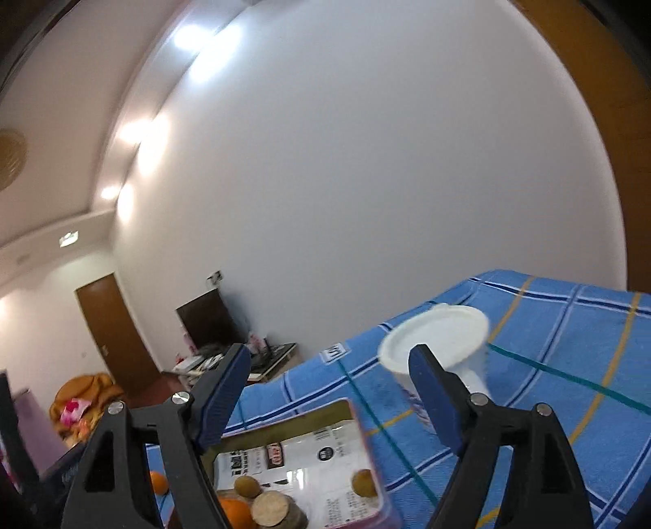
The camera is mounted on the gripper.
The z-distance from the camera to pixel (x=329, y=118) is 1.03 m.
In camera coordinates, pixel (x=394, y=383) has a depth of 0.27 m.
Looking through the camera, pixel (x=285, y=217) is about 1.34 m away.
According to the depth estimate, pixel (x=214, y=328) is 1.79 m from the camera.
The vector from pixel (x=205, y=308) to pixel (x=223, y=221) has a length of 0.68 m.
